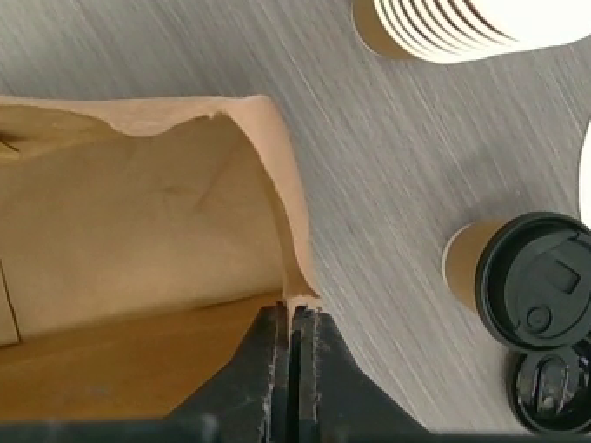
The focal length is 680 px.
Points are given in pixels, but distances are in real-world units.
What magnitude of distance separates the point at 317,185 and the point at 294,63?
0.084 meters

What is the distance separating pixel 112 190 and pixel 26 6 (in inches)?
4.93

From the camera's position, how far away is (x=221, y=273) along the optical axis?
17.56 inches

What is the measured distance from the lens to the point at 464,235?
0.472 metres

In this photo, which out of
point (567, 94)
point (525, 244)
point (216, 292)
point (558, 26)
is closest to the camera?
point (558, 26)

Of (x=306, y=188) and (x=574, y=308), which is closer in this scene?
(x=574, y=308)

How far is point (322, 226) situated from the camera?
1.566ft

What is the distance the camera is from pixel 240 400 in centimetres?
8.9

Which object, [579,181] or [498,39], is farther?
[579,181]

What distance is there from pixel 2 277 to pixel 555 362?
0.401 m

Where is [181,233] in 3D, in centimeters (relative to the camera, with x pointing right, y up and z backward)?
(-7.3, -0.8, -43.9)

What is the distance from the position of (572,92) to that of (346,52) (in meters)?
0.178

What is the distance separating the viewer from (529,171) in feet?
1.657

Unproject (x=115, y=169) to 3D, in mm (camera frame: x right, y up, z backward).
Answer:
(-111, 32, -423)

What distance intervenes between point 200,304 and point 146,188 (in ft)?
0.274

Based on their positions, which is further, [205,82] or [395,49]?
[205,82]

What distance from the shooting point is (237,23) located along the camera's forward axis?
0.452m

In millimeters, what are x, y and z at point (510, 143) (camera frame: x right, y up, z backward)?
(158, 58, -500)

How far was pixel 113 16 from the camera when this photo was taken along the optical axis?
43.6 cm

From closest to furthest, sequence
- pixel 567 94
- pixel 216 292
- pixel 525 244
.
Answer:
pixel 525 244 < pixel 216 292 < pixel 567 94

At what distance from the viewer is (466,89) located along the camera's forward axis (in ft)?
1.603

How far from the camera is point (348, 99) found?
0.472 m

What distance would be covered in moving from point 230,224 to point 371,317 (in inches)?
5.01
